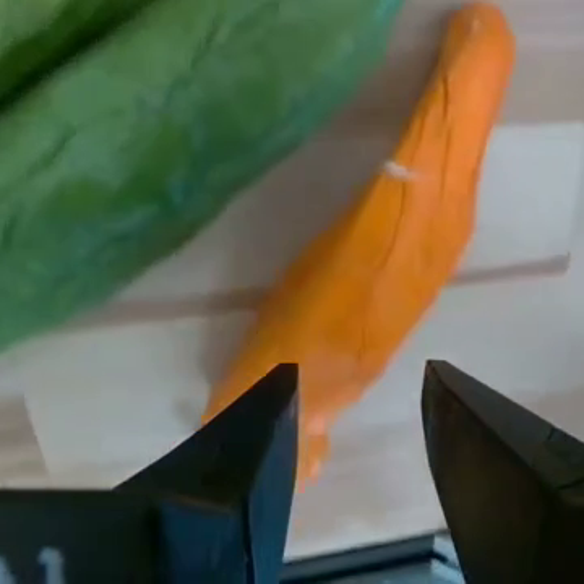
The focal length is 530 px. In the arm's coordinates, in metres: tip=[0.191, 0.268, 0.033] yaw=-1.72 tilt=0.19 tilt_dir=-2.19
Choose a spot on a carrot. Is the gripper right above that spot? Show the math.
Carrot: pixel (378, 276)
Where the gripper would land: (342, 337)
Offset right in the picture ≈ 0.009 m
Offset up in the picture ≈ 0.014 m
Picture right, in the arm's axes = (cos(yaw), sin(yaw)) = (cos(-1.72), sin(-1.72)) = (-0.149, -0.989)
Picture up, in the arm's axes = (-sin(yaw), cos(yaw)) = (0.989, -0.149)
Move = offset right × picture right + offset up × picture up = 0.009 × (-0.149, -0.989) + 0.014 × (0.989, -0.149) = (0.013, -0.011) m
Goal = tip + move = (0.191, 0.268) + (0.013, -0.011) = (0.204, 0.257) m
Length of the move = √(0.013² + (-0.011)²) = 0.017 m
Lined up (within 0.02 m)? 0.017 < 0.02, so yes
